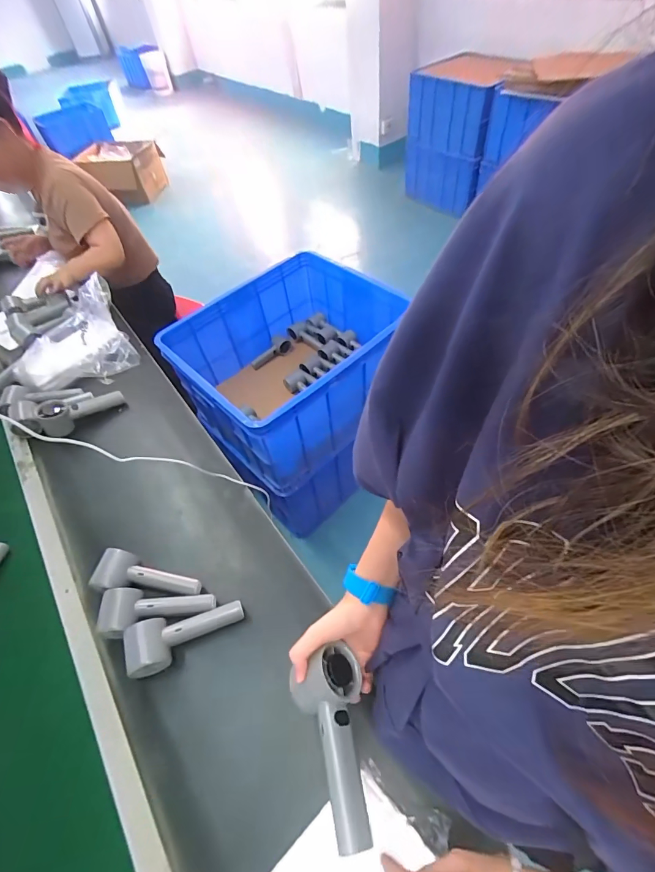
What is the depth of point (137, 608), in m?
0.55
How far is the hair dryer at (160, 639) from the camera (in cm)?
55.7
